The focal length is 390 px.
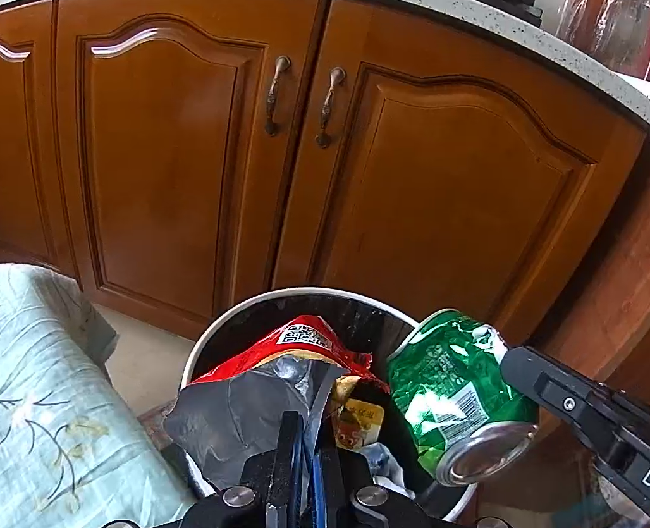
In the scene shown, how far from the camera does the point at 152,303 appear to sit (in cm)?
75.1

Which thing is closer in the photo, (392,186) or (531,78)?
(531,78)

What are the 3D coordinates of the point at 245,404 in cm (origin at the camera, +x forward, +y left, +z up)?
(11.8, 2.6, -4.5)

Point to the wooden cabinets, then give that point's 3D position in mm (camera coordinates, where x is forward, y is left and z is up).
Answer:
[193,160], at (554, 194, 161)

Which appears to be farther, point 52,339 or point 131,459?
point 52,339

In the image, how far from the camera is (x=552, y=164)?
1.454 feet

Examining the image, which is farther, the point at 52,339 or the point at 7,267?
the point at 7,267

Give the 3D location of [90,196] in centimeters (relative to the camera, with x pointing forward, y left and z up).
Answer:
(63.1, 43.4, 14.2)

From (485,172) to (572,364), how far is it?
1.133 ft

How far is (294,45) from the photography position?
433 millimetres

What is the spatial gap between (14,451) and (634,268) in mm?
721

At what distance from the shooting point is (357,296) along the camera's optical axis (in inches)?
12.02

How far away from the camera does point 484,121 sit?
17.33 inches

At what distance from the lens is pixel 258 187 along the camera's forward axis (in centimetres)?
55.6

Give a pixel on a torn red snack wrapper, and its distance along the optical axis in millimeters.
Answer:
[282,375], 117 millimeters

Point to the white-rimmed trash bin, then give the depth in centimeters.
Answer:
(206, 343), 23.4 centimeters

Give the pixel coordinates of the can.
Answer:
(453, 394)

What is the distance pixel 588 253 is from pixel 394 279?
14.39 inches

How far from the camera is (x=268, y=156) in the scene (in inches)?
20.64

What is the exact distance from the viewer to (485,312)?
1.931 feet

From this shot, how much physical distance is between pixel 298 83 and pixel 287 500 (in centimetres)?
47.9
